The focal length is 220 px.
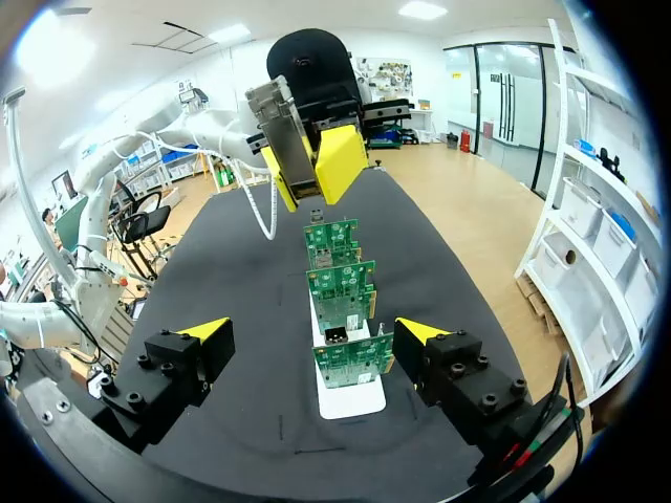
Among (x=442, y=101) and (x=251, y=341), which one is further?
(x=442, y=101)

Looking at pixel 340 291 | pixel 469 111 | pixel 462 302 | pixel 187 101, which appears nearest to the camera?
pixel 340 291

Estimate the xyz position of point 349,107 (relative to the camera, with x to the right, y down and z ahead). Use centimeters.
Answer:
(2.0, -10.3, 14.2)

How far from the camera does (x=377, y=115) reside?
5.82 inches

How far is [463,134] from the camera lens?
3232 mm

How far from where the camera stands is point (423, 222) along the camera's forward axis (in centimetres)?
48.7

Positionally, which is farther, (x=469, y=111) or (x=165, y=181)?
(x=165, y=181)

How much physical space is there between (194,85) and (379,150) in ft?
12.033

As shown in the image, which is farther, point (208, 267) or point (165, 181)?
point (165, 181)

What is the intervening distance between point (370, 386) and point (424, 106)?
4812 mm

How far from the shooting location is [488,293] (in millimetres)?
1097

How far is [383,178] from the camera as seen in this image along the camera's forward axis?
0.710 m

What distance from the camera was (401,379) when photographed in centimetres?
23.1

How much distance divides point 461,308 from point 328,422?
0.845 ft

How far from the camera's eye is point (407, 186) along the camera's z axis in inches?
92.04

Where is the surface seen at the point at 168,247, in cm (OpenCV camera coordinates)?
(-150.4, 2.2, 178.4)

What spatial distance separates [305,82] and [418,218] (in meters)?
0.439

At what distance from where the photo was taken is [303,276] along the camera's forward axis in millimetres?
407

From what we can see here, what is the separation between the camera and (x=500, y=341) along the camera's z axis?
0.748ft

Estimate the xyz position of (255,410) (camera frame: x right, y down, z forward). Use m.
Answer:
(-0.087, 0.212, 0.217)

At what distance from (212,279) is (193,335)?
0.401 metres

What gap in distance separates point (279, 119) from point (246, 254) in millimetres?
439

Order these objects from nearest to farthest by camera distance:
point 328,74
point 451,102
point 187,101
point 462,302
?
point 328,74, point 462,302, point 187,101, point 451,102
